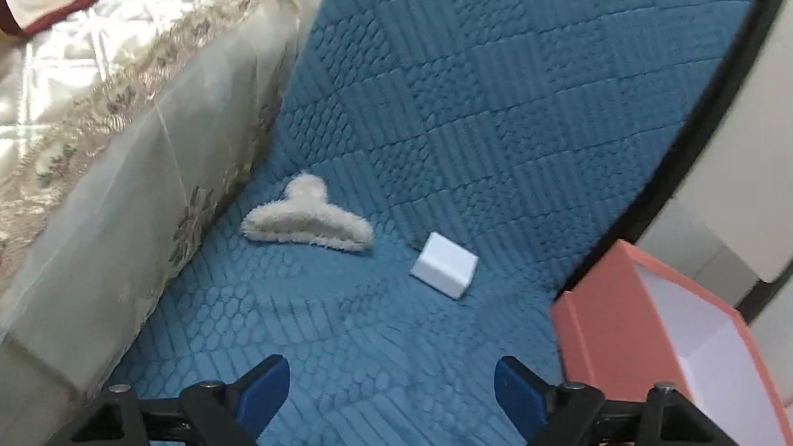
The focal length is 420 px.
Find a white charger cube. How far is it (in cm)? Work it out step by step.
Position in the image: (444, 272)
Edge pixels: (420, 252), (472, 281)
Span in the image = √((472 - 420)² + (281 - 252)²) = 60 px
True span ≈ 5.5 cm
Depth = focal length × true span / span in the image = 420 × 5.5 / 60 = 38.5 cm
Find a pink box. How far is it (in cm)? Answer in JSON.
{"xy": [666, 345], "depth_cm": 28.7}
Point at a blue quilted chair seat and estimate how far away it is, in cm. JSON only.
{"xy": [372, 362], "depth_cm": 30.3}
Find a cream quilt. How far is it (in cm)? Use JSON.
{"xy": [61, 101], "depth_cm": 13.2}
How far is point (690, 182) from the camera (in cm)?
35.5
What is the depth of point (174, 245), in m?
0.24
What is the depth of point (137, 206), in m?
0.18
